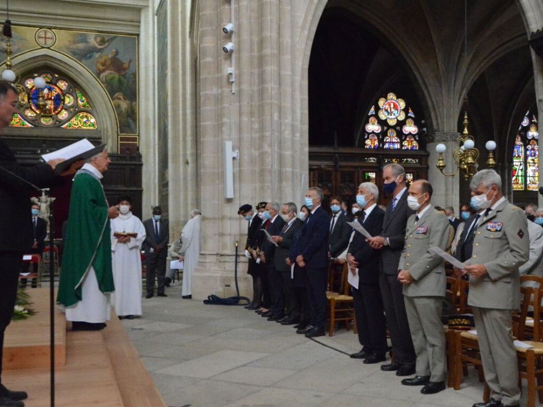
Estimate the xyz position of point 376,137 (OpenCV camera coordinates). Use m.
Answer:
(3.87, -2.45, 22.81)

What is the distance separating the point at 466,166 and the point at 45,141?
1508cm

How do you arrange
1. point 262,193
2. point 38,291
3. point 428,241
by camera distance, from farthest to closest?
point 262,193, point 38,291, point 428,241

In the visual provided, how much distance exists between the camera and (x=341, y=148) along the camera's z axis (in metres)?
17.8

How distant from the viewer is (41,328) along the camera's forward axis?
15.3ft

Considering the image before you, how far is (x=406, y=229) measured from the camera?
5.32 meters

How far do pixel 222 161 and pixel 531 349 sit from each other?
775cm

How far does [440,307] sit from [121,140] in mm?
18950

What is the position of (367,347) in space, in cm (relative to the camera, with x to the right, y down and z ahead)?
(97, 145, 618)

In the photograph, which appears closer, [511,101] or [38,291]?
[38,291]

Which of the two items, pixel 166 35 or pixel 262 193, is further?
pixel 166 35

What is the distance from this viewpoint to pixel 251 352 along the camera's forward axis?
21.7 feet

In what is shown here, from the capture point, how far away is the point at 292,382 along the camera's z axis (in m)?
5.28

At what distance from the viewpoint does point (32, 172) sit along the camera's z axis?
296 cm

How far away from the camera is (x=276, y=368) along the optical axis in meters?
5.82

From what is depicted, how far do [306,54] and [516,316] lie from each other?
753 cm

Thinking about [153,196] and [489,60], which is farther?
[153,196]

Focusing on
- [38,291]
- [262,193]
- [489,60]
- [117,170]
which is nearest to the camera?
[38,291]

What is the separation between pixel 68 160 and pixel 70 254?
8.49 ft

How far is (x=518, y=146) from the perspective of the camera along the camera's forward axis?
83.0ft

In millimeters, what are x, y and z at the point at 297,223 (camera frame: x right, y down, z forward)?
(346, 267, 8330)

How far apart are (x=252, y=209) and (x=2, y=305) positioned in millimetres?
7644

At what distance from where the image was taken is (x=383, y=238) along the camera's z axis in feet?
18.3
